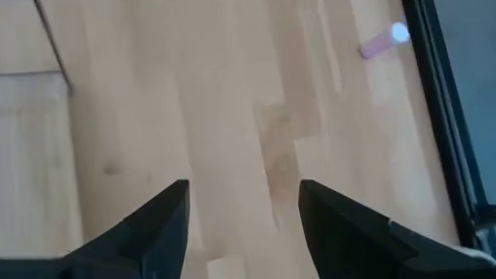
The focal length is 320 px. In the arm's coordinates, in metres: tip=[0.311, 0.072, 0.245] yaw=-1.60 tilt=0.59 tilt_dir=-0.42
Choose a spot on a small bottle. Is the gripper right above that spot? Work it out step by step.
Small bottle: pixel (393, 37)
Spot straight below the gripper: (161, 201)
Offset right in the image ≈ 0.283 m
Offset up in the image ≈ 0.209 m
Image right, in the arm's axes = (cos(yaw), sin(yaw)) = (cos(-1.60), sin(-1.60)) = (-0.029, -1.000)
Image up, in the arm's axes = (-sin(yaw), cos(yaw)) = (1.000, -0.029)
Move = offset right × image right + offset up × image up = 0.283 × (-0.029, -1.000) + 0.209 × (1.000, -0.029) = (0.201, -0.289) m
New position = tip + move = (0.311, 0.072) + (0.201, -0.289) = (0.512, -0.217) m
Distance to move = √(0.201² + (-0.289)²) = 0.352 m
Lined up (within 0.02 m)? 0.352 ≥ 0.02, so no
